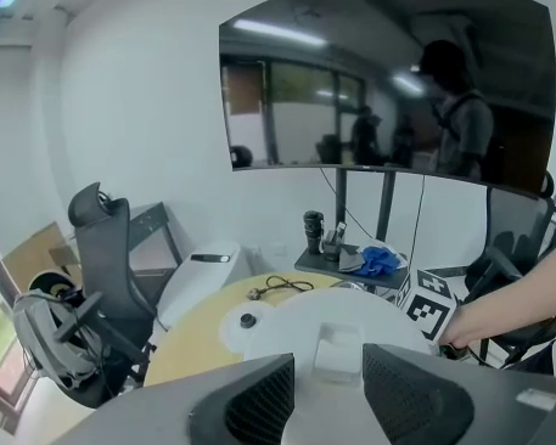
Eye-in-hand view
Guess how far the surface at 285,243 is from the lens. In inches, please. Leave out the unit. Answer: 49
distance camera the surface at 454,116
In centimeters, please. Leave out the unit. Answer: 37
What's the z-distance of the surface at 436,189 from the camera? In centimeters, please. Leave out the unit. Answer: 90
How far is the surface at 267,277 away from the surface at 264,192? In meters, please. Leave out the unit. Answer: 0.67
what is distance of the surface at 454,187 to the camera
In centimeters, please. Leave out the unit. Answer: 87
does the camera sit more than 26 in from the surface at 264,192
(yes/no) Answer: yes
